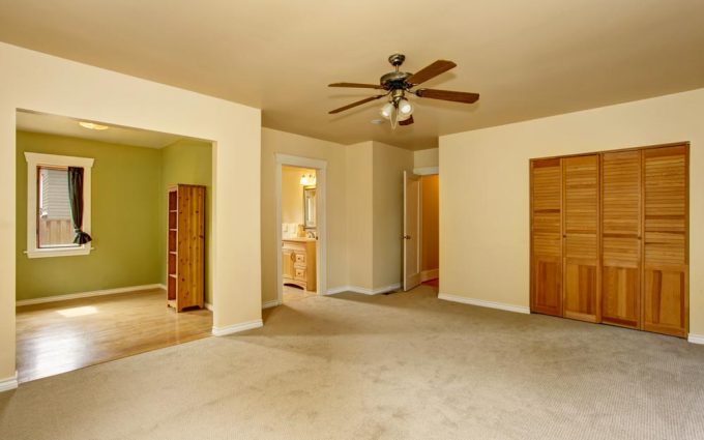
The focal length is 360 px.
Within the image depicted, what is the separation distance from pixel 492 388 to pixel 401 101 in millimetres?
2244

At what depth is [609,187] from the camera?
13.7 feet

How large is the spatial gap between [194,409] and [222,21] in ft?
8.41

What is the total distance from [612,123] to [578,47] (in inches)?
75.9

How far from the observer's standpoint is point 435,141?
5.84 meters

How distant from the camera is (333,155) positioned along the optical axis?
6020 millimetres

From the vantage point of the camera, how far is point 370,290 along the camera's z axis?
231 inches

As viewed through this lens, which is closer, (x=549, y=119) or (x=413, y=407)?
(x=413, y=407)

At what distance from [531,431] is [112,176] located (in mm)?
6692

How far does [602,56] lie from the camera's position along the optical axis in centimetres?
286

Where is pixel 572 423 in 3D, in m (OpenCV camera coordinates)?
(1.36, 1.26, 2.21)

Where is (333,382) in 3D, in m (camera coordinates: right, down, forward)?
(-0.14, 1.25, 2.76)

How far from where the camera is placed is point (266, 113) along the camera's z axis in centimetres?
434

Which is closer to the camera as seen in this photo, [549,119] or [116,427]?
[116,427]

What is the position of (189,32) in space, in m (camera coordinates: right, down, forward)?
(-1.12, -1.29, 2.48)

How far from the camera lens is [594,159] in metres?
4.27

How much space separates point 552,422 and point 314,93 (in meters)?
3.34

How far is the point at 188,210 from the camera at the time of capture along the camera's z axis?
16.2 feet

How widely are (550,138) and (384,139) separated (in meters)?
2.32

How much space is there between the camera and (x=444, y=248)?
5.57 meters

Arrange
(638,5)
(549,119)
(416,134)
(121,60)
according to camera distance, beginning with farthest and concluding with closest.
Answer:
(416,134)
(549,119)
(121,60)
(638,5)

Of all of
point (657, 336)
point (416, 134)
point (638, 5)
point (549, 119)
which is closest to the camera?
point (638, 5)

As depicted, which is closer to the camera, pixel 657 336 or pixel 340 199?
pixel 657 336
